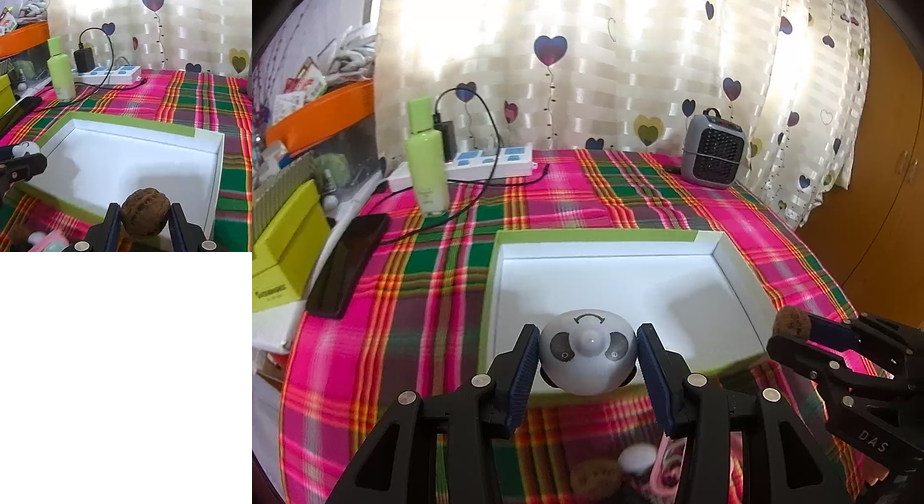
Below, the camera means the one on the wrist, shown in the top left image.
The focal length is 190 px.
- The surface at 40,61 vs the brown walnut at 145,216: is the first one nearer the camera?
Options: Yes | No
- No
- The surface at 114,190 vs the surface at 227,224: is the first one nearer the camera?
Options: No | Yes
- No
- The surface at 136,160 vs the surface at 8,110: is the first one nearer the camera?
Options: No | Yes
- Yes
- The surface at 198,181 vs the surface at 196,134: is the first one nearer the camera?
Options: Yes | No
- Yes
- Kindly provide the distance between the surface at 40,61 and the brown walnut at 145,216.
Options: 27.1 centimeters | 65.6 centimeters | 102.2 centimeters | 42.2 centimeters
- 65.6 centimeters
